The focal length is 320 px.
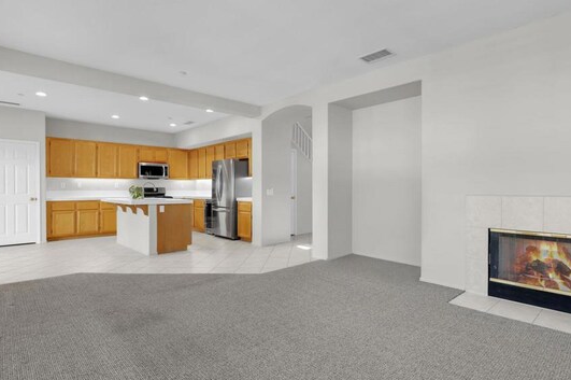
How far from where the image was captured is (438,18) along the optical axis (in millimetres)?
2969

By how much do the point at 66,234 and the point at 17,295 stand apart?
4.24m

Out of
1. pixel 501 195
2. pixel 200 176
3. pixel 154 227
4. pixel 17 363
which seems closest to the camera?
pixel 17 363

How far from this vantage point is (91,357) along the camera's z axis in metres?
2.23

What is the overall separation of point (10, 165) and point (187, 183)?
13.2ft

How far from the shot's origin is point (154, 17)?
3.08 meters

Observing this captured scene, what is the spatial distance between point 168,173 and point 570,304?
28.6 feet

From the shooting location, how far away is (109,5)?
9.49 feet

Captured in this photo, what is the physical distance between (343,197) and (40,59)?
4496 mm

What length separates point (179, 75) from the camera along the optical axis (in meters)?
4.65

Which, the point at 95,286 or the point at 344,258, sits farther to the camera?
the point at 344,258

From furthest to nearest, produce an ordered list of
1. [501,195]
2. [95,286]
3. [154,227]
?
[154,227] > [95,286] > [501,195]

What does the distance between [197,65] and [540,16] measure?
12.5ft

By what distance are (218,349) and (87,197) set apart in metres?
7.31

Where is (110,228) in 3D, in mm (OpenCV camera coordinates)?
(-4254, 950, 7947)

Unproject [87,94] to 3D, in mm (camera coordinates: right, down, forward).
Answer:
(-3290, -1597, 5500)

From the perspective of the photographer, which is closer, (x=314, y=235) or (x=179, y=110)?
(x=314, y=235)

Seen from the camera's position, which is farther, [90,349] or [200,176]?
[200,176]

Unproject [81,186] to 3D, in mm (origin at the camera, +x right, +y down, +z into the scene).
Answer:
(-4966, -74, 8010)

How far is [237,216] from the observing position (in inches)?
282

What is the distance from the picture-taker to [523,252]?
3.10 m

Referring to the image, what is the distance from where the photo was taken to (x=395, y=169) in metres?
4.88

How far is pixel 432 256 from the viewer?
3788mm
